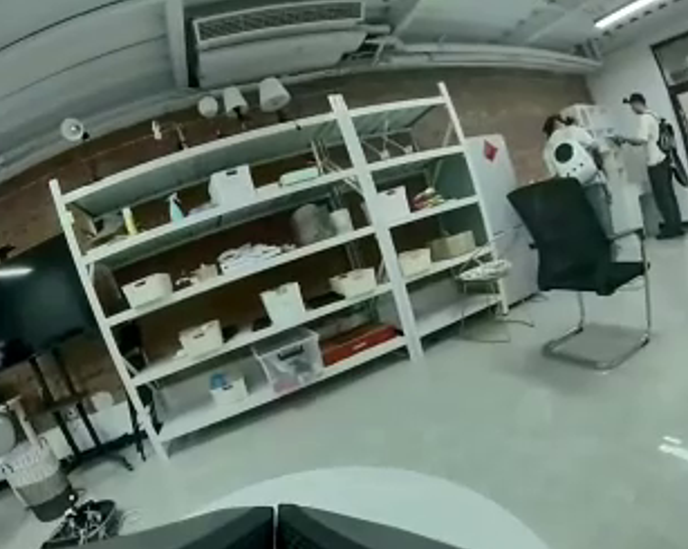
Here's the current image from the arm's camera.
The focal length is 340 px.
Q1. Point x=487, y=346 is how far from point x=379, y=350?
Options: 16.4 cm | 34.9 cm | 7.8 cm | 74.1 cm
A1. 74.1 cm

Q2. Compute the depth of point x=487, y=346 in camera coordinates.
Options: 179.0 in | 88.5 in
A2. 88.5 in

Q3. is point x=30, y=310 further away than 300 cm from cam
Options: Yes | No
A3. No

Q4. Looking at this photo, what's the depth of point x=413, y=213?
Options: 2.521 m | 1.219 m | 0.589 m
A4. 2.521 m

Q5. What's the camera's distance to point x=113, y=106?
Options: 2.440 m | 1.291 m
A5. 2.440 m

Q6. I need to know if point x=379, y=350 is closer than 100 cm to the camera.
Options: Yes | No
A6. No

